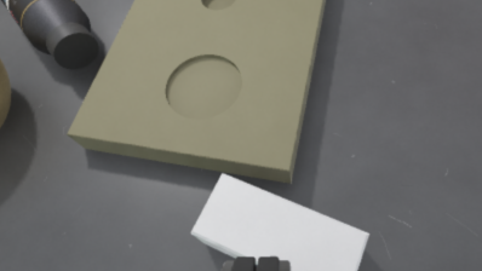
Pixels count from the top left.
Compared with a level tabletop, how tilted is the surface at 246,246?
~0 deg.
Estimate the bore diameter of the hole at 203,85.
~50 millimeters.
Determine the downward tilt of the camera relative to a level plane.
~62 deg.
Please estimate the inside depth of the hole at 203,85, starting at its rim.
~4 millimeters.
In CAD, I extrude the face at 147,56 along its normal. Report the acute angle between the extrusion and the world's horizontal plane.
~90 deg.
